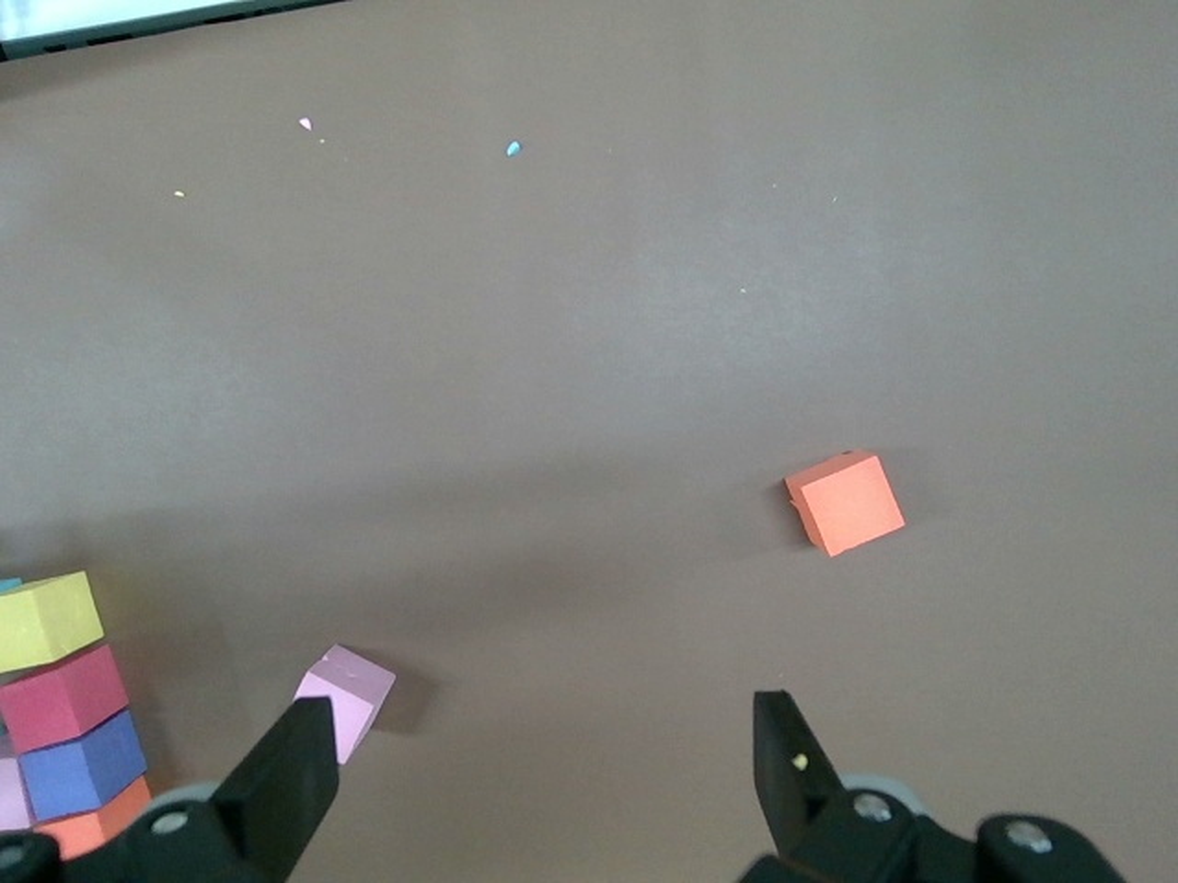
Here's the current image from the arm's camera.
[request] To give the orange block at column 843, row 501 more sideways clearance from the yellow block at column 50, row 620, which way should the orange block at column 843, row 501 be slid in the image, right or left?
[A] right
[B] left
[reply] A
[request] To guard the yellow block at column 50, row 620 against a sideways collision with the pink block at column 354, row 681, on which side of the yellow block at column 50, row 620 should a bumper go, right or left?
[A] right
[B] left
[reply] A
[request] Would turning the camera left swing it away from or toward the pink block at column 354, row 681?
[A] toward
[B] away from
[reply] A
